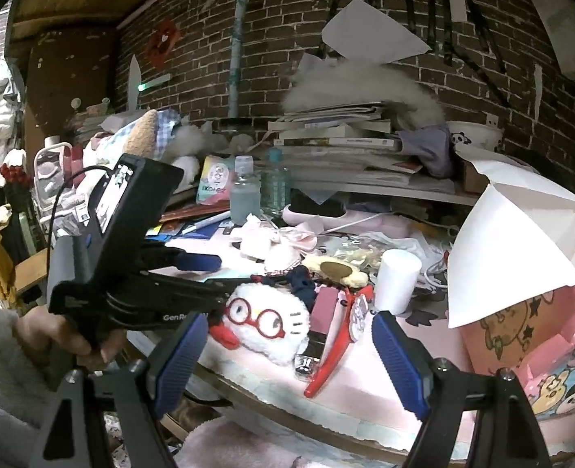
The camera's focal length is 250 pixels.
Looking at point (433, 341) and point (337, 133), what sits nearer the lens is point (433, 341).
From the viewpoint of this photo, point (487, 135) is 282 mm away.
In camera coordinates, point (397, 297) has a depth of 208 mm.
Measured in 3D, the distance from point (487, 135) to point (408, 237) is 227 mm.
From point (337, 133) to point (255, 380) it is 412 mm.
